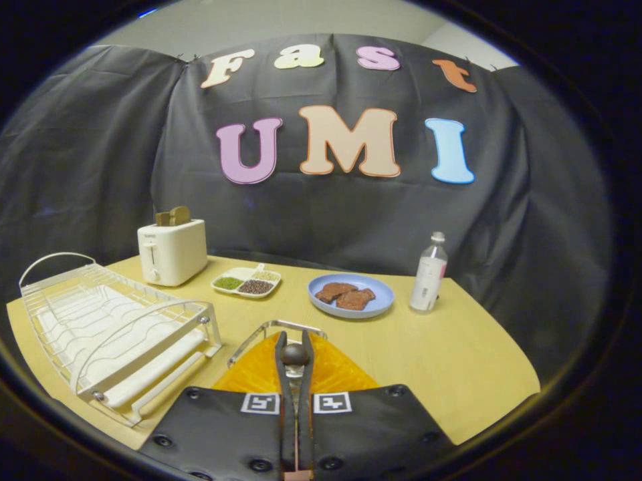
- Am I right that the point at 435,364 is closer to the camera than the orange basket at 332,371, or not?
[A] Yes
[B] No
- B
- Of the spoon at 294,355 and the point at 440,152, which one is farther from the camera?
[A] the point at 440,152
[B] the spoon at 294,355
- A
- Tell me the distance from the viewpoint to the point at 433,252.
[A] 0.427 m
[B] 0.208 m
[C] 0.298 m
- A
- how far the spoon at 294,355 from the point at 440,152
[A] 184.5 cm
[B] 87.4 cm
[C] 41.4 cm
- B
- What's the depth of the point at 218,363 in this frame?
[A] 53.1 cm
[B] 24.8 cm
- B
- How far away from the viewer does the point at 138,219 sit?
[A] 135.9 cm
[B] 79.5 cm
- B
